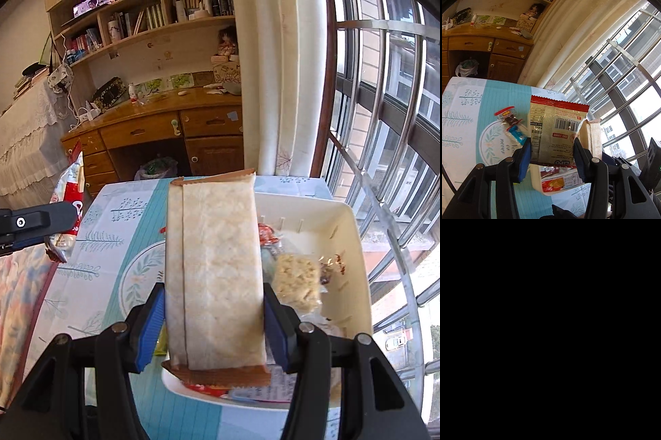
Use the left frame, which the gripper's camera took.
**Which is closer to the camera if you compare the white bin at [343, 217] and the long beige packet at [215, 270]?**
long beige packet

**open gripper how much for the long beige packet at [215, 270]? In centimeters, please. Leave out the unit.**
5.3

